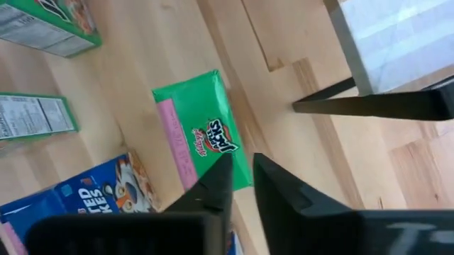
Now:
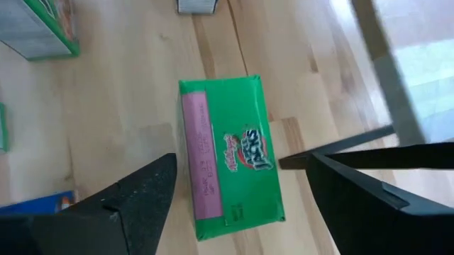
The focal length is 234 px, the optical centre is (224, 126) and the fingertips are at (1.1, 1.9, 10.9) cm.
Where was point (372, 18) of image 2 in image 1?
out of view
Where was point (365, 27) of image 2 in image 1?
out of view
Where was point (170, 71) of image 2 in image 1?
[179, 40]
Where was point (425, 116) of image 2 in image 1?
[375, 67]
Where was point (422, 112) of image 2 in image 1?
[371, 64]
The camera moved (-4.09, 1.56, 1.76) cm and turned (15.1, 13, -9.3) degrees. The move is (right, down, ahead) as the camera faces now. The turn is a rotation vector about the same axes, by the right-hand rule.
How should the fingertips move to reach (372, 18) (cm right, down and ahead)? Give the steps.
In image 1: out of view, so can't triangulate
Depth ≈ 10.2 cm
Right of the camera = (x - centre x) · depth / focal length = (372 - 224) · 10.2 / 234 = 6.5 cm
Down from the camera = (y - centre y) · depth / focal length = (18 - 126) · 10.2 / 234 = -4.7 cm
Offset = (right, down, depth) - fingertips = (6.5, -4.7, 10.2) - (1.1, 1.9, 10.9) = (5.4, -6.6, -0.7) cm
Between the fingers? no
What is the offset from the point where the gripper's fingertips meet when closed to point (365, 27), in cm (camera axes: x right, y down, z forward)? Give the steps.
In image 1: out of view, so can't triangulate
Depth ≈ 10.5 cm
Right of the camera = (x - centre x) · depth / focal length = (365 - 224) · 10.5 / 234 = 6.3 cm
Down from the camera = (y - centre y) · depth / focal length = (27 - 126) · 10.5 / 234 = -4.4 cm
Offset = (right, down, depth) - fingertips = (6.3, -4.4, 10.5) - (1.1, 1.9, 10.9) = (5.2, -6.3, -0.4) cm
Between the fingers? no
